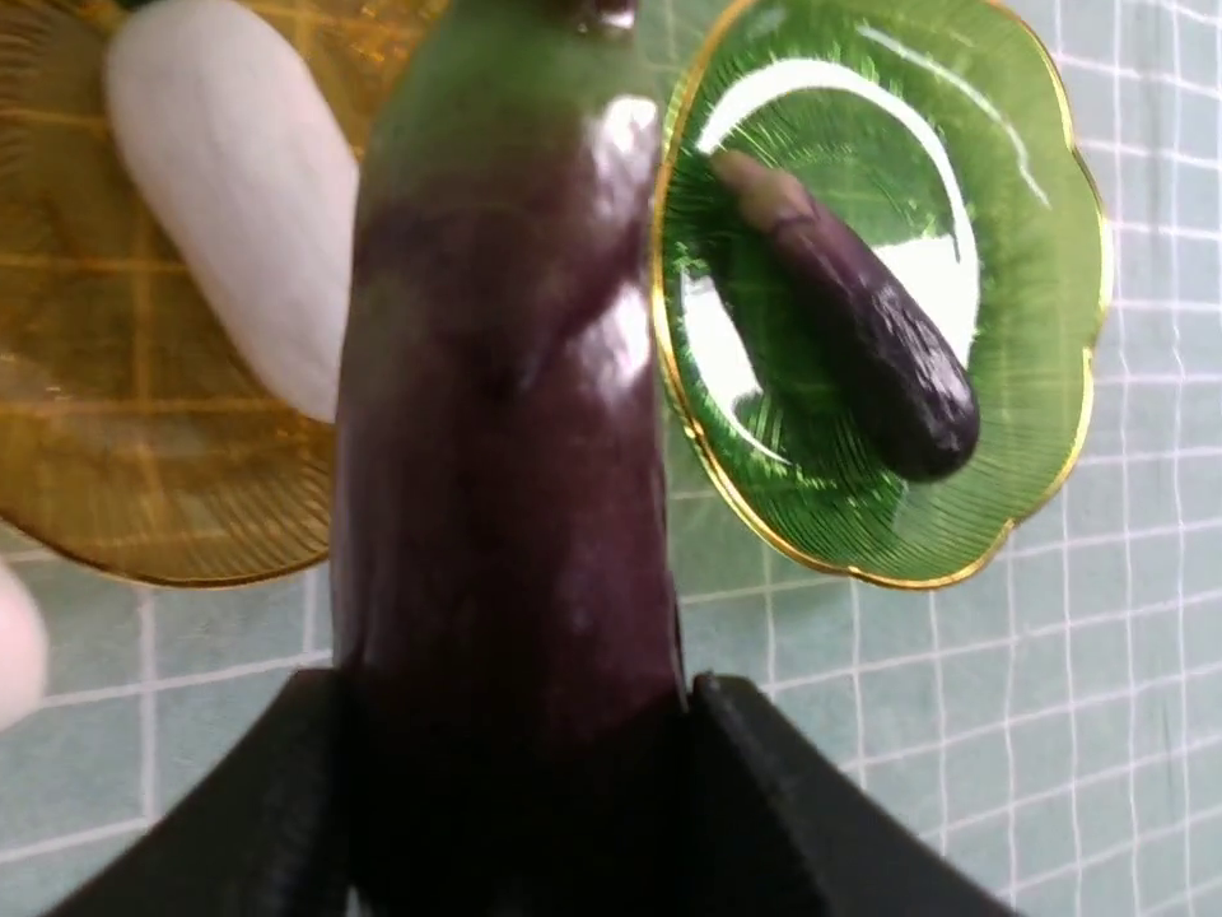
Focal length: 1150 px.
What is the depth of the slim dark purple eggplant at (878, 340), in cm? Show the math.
True size: about 13.4 cm
Opposite edges: (784, 172), (953, 473)
Size in the image = sqrt((953 - 784)^2 + (473 - 172)^2) = 345 px
Depth = focal length * true size / size in the image = 1150 * 13.4 / 345 = 44.7 cm
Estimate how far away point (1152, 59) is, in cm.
58.4
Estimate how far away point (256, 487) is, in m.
0.320
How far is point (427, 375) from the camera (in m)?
0.099
